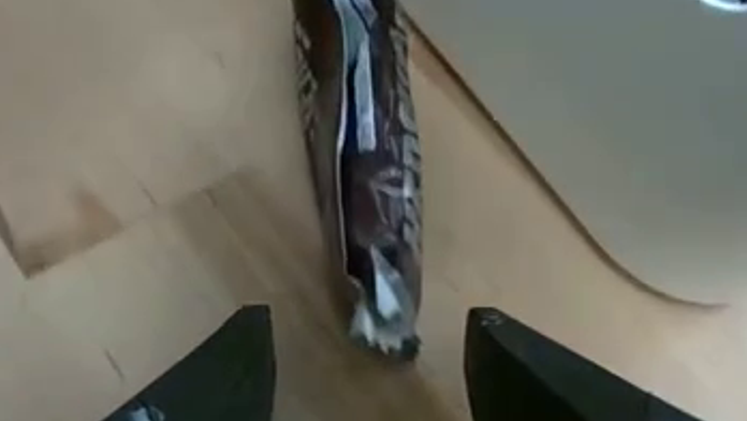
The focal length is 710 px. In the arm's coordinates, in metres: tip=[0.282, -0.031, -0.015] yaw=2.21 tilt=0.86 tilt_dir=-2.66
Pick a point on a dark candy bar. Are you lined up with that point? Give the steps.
Dark candy bar: pixel (355, 125)
Going straight down, the gripper lands at: (387, 348)
Gap right in the image ≈ -0.009 m
Gap up in the image ≈ 0.029 m
Image right, in the arm's axes = (cos(yaw), sin(yaw)) = (cos(2.21), sin(2.21)) = (-0.597, 0.803)
Image up, in the arm's axes = (-sin(yaw), cos(yaw)) = (-0.803, -0.597)
Move = gap right × image right + gap up × image up = -0.009 × (-0.597, 0.803) + 0.029 × (-0.803, -0.597) = (-0.018, -0.025) m
Target = tip + move = (0.282, -0.031) + (-0.018, -0.025) = (0.264, -0.056) m
Length of the move = √((-0.018)² + (-0.025)²) = 0.031 m
Lined up (within 0.02 m)? 0.031 ≥ 0.02, so no
